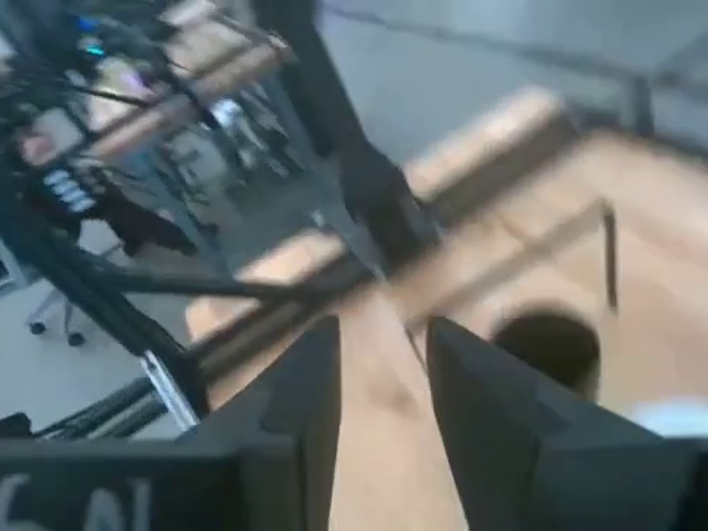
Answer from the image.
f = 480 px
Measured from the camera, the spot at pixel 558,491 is 0.059 m away.
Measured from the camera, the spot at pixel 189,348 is 0.721 m away.
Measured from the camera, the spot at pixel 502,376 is 0.078 m away.
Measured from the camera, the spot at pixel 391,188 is 0.662 m away.
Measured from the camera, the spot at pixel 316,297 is 0.714 m away.
